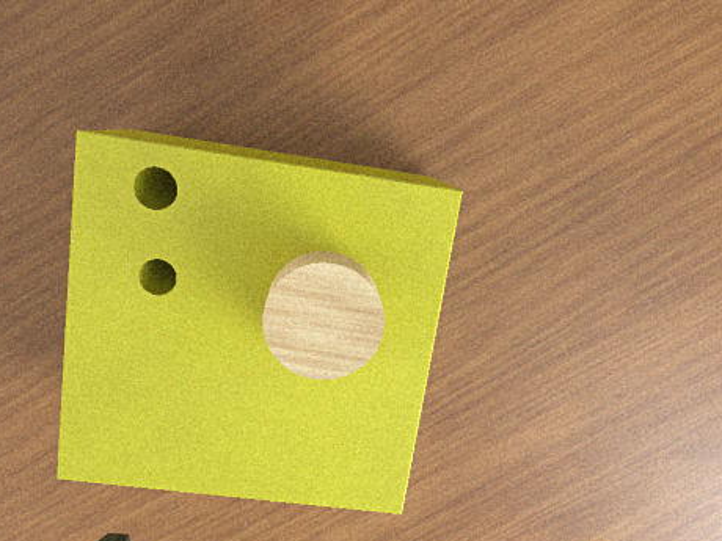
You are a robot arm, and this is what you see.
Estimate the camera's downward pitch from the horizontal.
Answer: around 78 degrees
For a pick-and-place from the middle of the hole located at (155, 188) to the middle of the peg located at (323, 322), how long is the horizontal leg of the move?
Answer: around 6.5 centimetres
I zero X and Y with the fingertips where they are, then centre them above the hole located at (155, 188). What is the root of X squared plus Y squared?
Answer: around 9.5 centimetres
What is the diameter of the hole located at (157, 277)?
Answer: around 1.2 centimetres
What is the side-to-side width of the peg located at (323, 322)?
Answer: around 3.7 centimetres
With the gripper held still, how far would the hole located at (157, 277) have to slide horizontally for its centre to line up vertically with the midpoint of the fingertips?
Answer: around 7.6 centimetres
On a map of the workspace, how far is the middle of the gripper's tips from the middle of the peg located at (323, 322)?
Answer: around 3.7 centimetres
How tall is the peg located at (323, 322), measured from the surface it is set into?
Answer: around 2.0 centimetres
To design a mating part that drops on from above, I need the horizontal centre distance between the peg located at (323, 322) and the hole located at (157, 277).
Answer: around 5.4 centimetres
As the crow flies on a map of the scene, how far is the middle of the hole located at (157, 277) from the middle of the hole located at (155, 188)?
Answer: around 2.8 centimetres
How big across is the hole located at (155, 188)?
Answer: around 1.4 centimetres
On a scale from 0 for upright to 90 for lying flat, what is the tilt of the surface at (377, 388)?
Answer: around 90 degrees
